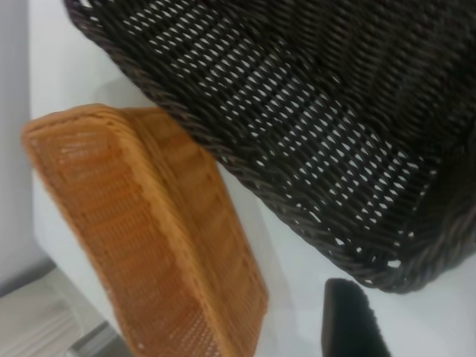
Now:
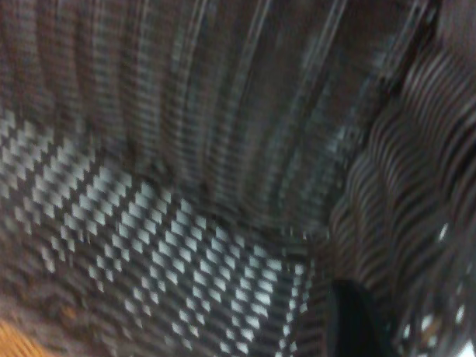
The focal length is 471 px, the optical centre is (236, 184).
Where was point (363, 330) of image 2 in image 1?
on the gripper
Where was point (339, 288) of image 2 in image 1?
on the gripper
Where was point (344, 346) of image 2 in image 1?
on the gripper
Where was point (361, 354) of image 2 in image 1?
on the gripper
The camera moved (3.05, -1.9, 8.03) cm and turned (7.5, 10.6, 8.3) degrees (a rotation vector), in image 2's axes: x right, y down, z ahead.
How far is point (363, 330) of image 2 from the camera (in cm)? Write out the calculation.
Match in image 1: it moves with the camera, so can't triangulate
Depth by eye ≈ 9.7 cm
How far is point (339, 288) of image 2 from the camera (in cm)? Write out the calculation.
Match in image 1: it moves with the camera, so can't triangulate
Depth by eye ≈ 11.7 cm
